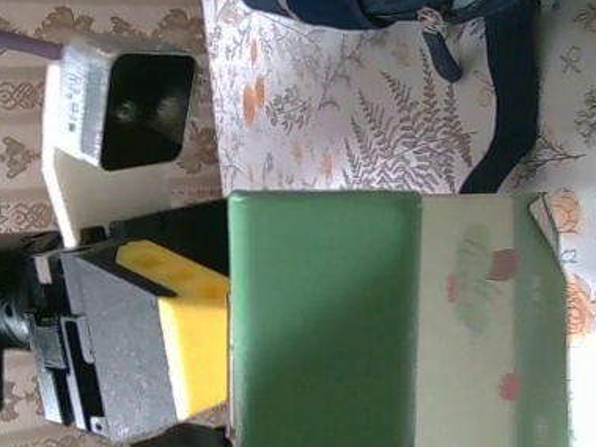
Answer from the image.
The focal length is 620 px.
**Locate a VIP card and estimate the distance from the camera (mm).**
no VIP card visible

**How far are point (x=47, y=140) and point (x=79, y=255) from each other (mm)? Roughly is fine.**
55 millimeters

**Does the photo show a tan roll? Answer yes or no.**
no

